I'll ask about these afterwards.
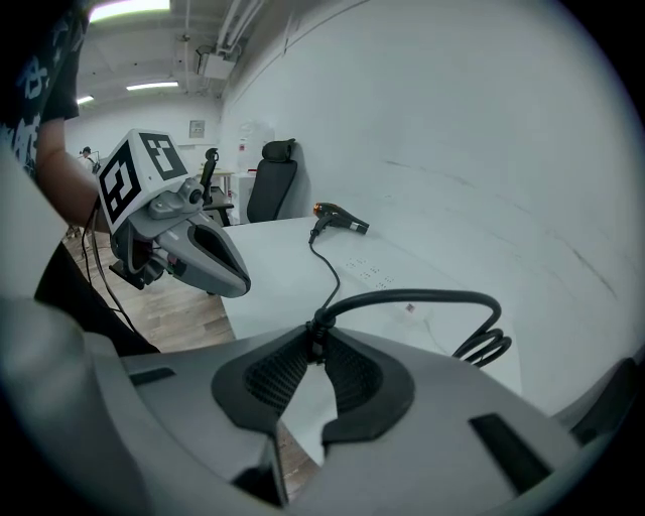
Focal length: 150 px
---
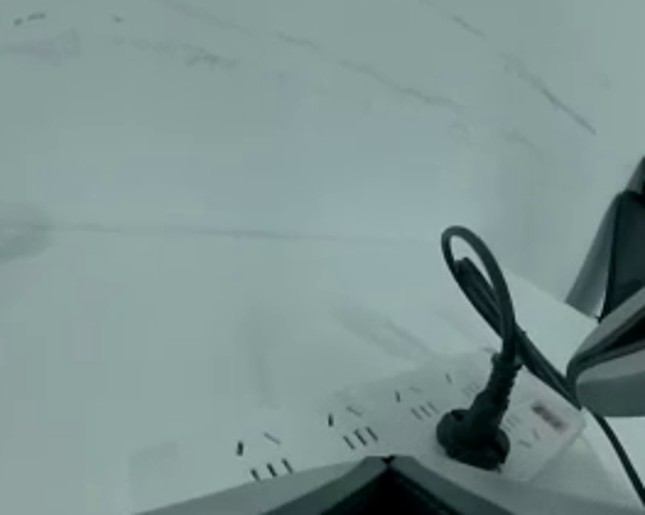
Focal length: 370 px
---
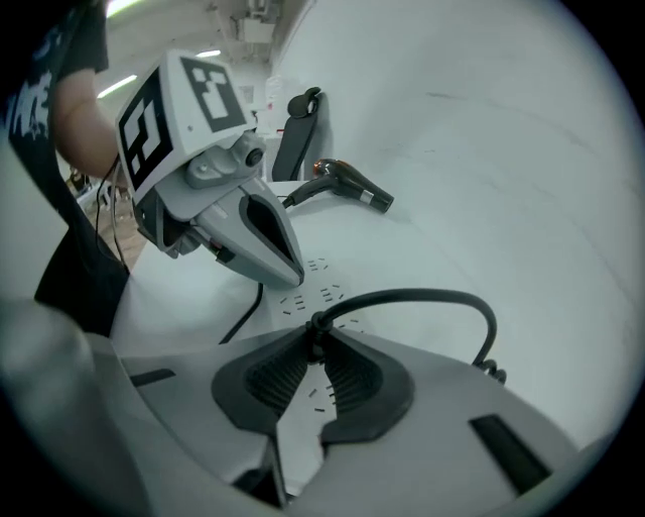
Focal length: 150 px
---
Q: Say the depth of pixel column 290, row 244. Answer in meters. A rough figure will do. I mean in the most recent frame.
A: 0.14 meters
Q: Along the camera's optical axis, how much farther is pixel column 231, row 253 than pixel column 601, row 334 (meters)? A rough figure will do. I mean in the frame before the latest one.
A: 0.20 meters
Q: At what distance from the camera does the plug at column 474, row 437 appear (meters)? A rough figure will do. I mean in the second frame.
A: 0.14 meters
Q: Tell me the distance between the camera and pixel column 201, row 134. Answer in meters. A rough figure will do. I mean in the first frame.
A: 3.24 meters
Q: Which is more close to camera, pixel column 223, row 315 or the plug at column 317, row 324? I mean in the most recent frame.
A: The plug at column 317, row 324
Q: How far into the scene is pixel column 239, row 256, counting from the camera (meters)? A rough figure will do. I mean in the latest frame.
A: 0.10 meters
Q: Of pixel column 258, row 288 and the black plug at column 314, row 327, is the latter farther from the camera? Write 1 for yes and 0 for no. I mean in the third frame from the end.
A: 0
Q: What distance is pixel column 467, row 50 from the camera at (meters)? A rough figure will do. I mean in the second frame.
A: 0.44 meters
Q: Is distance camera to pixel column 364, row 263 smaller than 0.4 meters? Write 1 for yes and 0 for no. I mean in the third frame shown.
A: 1
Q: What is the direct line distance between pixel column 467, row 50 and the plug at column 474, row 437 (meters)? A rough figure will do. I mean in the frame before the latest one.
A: 0.49 meters
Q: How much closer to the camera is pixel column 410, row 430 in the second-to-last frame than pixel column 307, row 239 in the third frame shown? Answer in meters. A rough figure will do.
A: 0.10 meters
